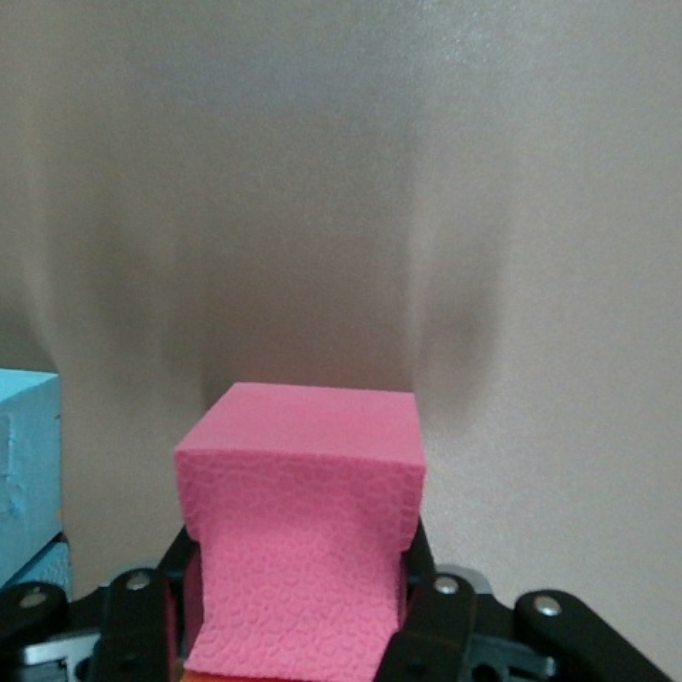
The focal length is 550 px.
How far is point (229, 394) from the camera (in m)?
0.166
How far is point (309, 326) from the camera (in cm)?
17.9
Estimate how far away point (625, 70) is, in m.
0.160
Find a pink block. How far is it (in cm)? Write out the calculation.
Location: (300, 476)
Edges: (186, 526), (411, 540)
Apparent span = √((411 − 186)² + (540 − 526)²) = 225 px
Physical span ≈ 5.3 cm
Distance = focal length × physical span / apparent span = 550 × 5.3 / 225 = 13.0 cm
